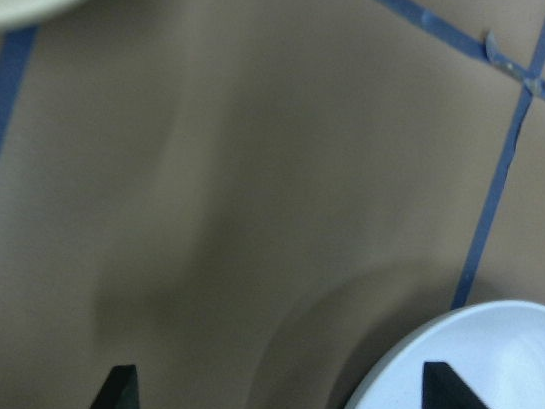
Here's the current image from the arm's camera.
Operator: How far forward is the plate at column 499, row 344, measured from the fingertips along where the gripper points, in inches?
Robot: Close to 4.0 inches.
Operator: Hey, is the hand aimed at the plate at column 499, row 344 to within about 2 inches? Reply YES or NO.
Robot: NO
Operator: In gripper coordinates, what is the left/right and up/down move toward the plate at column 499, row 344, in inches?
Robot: Shift 5.3 inches right and 1.3 inches down.
